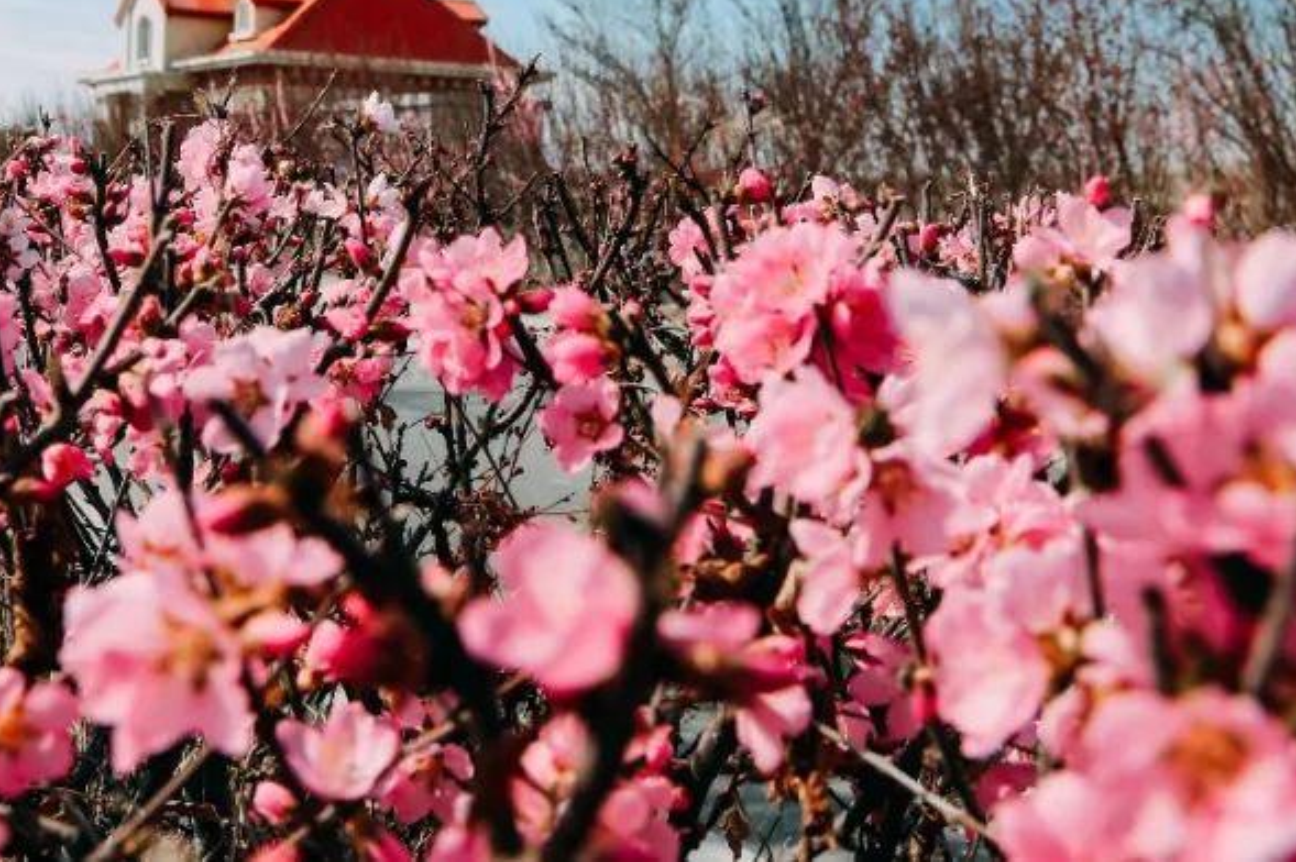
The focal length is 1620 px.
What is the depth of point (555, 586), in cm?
19.3
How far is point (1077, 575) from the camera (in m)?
0.201
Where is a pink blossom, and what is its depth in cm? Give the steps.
Pixel: (155, 665)
Endpoints: (82, 588), (238, 753)
Apparent span = √((238 - 82)² + (753 - 588)²) = 227 px
Actual span ≈ 2.8 cm
Depth = focal length × actual span / apparent span = 1620 × 2.8 / 227 = 20.0 cm
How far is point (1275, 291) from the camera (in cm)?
19.3
